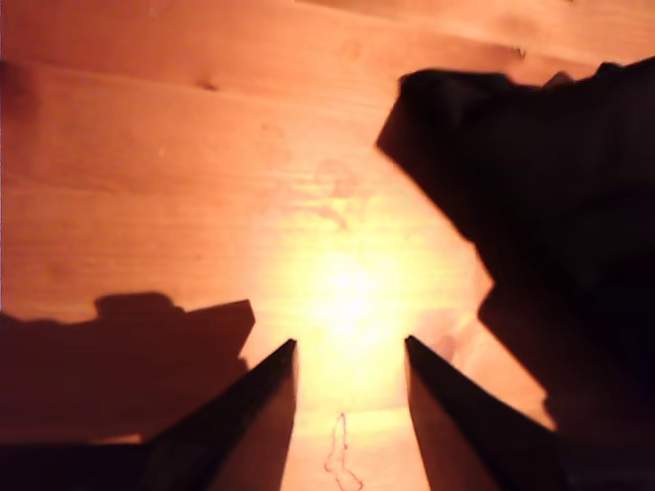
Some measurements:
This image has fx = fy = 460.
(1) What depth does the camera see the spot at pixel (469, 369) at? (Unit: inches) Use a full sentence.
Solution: From the viewpoint of this photo, the spot at pixel (469, 369) is 9.1 inches away.
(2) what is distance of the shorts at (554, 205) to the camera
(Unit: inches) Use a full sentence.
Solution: From the viewpoint of this photo, the shorts at (554, 205) are 8.6 inches away.
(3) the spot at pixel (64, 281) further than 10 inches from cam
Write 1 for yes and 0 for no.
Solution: 0
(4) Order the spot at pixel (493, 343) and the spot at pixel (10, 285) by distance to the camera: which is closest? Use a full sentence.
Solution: The nearer to the camera, of the spot at pixel (493, 343) and the spot at pixel (10, 285), is the spot at pixel (10, 285).
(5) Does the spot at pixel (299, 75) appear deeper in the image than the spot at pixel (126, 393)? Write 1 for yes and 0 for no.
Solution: 1
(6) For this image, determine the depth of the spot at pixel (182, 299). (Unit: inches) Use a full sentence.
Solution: Relative to the camera, the spot at pixel (182, 299) sits at a depth of 7.5 inches.
